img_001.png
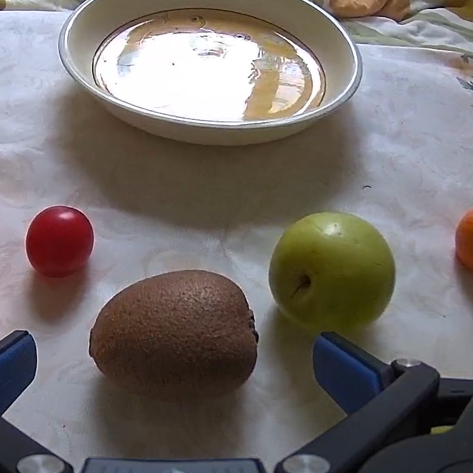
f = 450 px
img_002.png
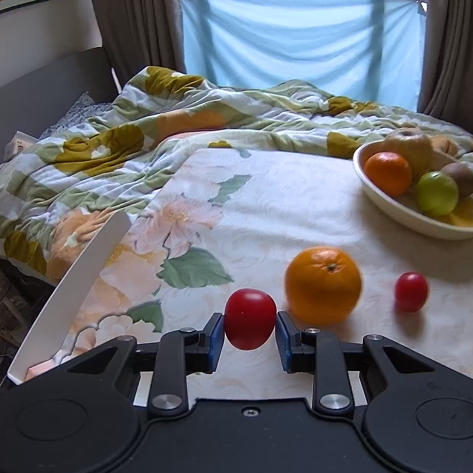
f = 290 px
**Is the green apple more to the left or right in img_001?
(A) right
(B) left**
A

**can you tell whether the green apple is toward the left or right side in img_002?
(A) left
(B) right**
B

